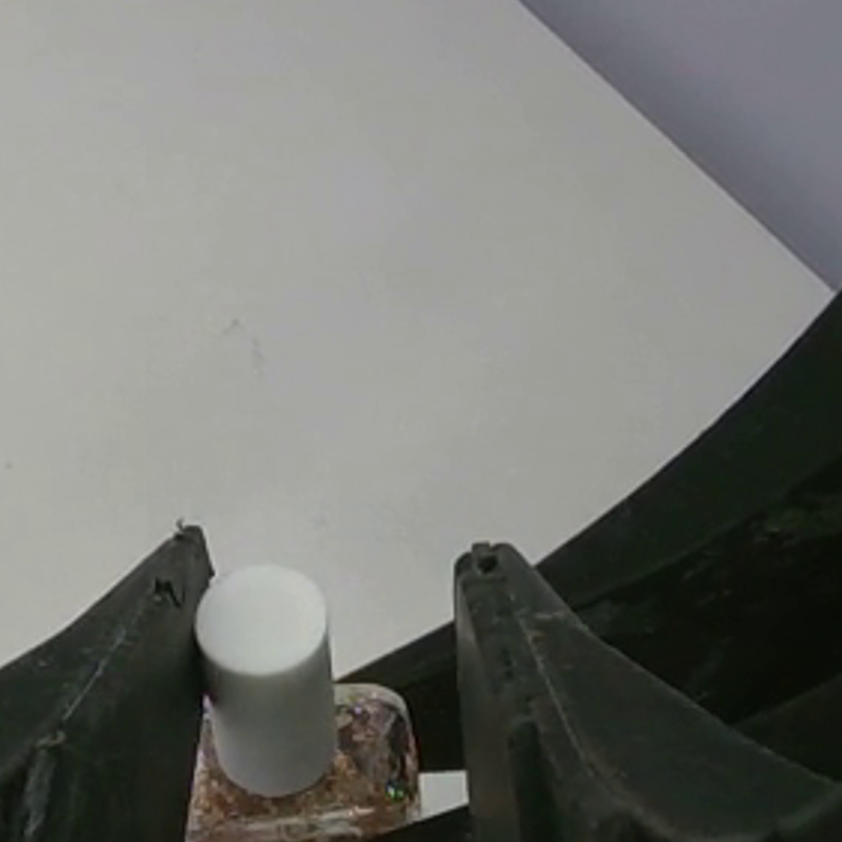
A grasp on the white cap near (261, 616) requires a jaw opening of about 1.4 centimetres.
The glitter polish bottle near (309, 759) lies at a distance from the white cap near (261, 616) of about 2.5 centimetres.
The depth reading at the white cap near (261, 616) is 13.3 centimetres.
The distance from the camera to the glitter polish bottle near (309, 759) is 14.8 centimetres.
